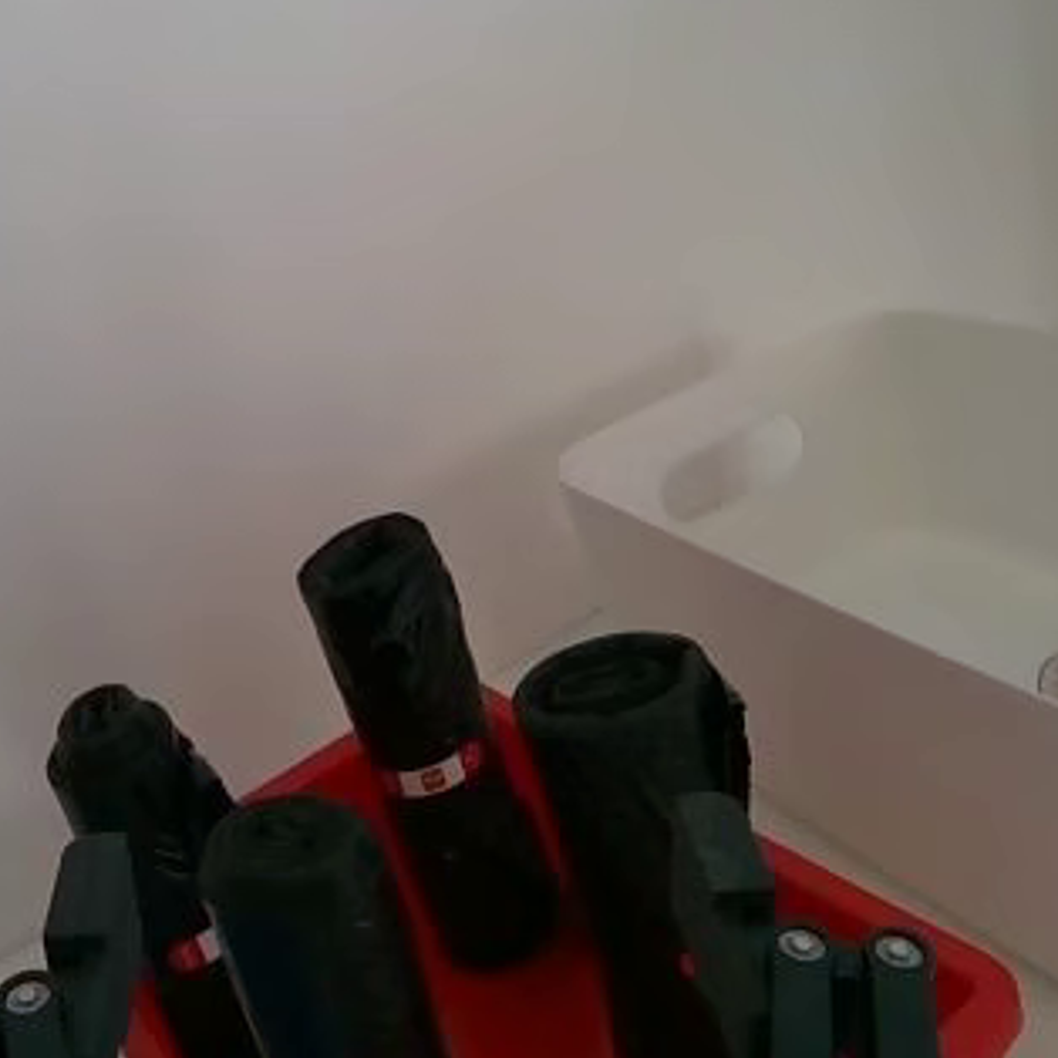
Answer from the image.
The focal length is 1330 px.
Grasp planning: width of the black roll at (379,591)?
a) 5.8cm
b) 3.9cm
b)

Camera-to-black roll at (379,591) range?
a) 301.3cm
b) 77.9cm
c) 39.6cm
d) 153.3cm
c)

